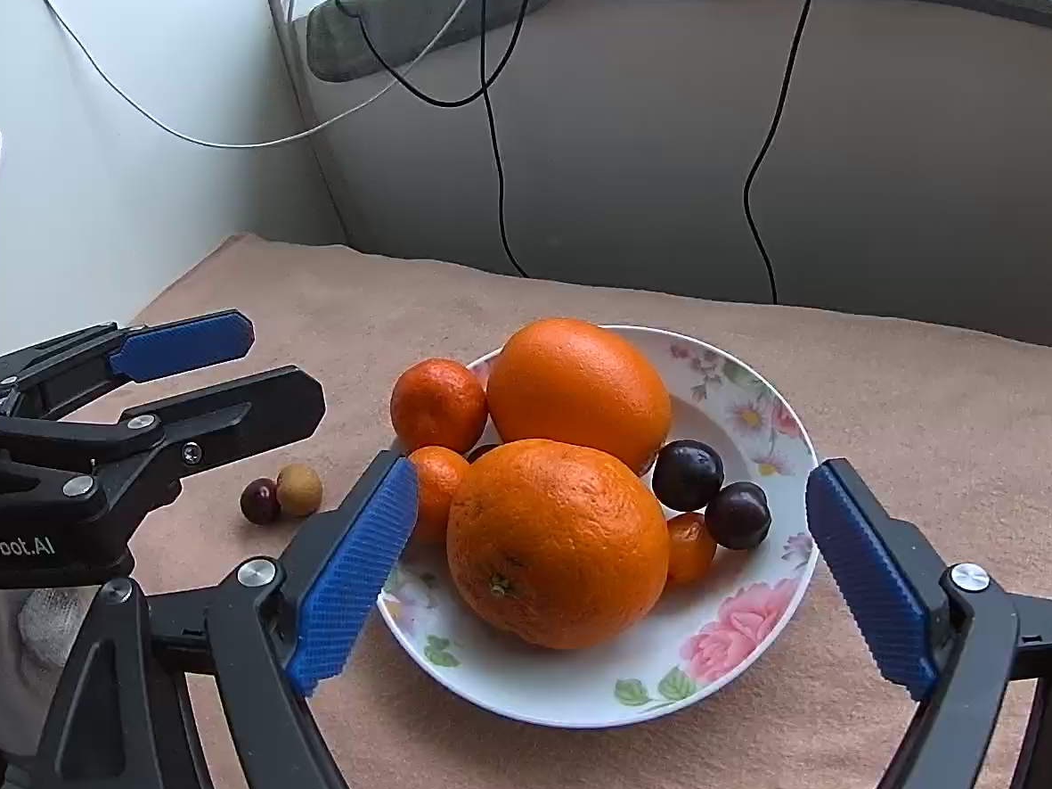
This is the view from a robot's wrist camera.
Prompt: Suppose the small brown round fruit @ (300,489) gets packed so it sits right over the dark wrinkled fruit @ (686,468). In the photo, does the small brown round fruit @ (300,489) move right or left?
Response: Right

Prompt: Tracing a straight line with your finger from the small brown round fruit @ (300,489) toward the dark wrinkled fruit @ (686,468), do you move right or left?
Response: Right

